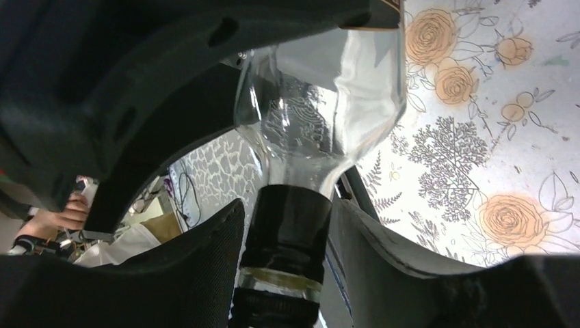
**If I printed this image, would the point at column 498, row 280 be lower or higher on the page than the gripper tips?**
In the image, the point at column 498, row 280 appears lower than the gripper tips.

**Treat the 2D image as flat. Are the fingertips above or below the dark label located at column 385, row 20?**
In the 2D image, the fingertips are below the dark label located at column 385, row 20.

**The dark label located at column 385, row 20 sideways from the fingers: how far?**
About 3.7 cm right, I think.

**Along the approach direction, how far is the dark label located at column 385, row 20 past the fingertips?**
I'd say 3.7 cm.

